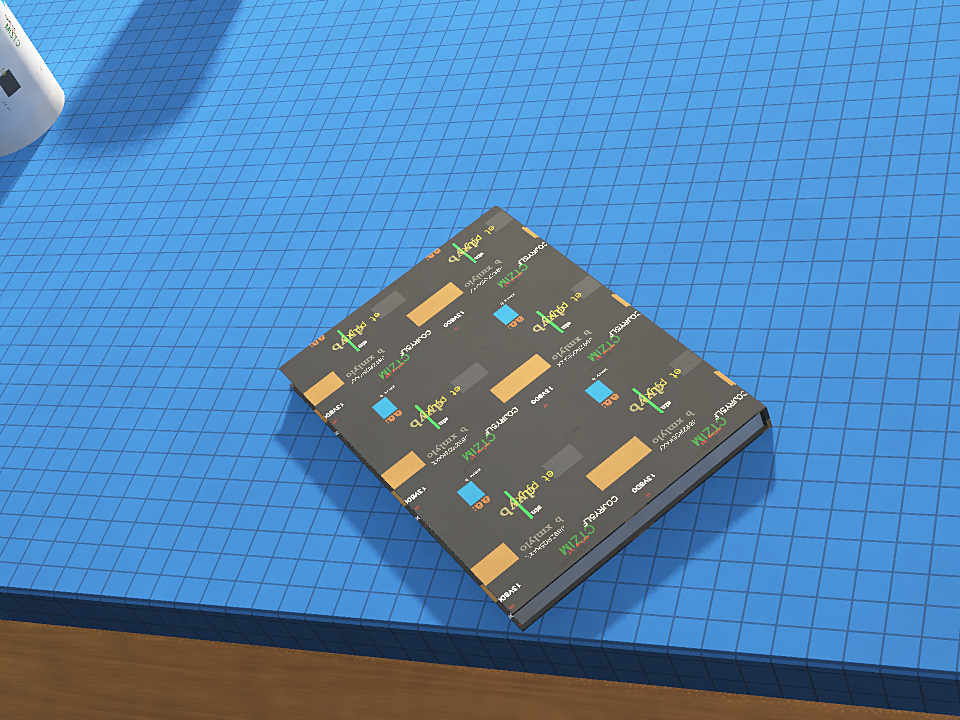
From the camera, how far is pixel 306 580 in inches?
25.00

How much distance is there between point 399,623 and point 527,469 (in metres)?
0.08

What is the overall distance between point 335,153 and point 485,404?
0.727 feet

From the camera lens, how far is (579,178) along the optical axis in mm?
741

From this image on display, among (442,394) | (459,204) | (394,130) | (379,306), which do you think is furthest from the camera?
(394,130)

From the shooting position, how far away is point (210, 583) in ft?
2.13

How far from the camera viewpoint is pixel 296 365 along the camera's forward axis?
0.70 metres

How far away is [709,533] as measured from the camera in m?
0.59

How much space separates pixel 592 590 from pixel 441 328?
15.2 cm

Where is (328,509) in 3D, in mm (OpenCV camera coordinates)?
(-64, 63, 656)

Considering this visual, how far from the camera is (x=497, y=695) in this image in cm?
138.9

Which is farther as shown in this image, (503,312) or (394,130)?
(394,130)

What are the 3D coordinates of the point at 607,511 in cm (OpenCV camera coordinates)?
(4.8, 5.7, 59.4)

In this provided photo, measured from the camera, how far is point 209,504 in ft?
2.23

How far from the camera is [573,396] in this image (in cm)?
63.6

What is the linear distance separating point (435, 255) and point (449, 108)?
0.400 ft

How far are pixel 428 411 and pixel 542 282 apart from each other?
0.260ft

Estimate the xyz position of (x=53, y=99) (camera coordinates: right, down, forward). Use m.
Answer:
(-0.250, -0.153, 0.917)

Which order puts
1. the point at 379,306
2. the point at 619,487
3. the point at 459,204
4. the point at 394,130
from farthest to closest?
the point at 394,130 > the point at 459,204 > the point at 379,306 > the point at 619,487

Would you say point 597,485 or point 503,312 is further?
point 503,312

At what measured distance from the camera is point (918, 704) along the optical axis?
1.781 ft
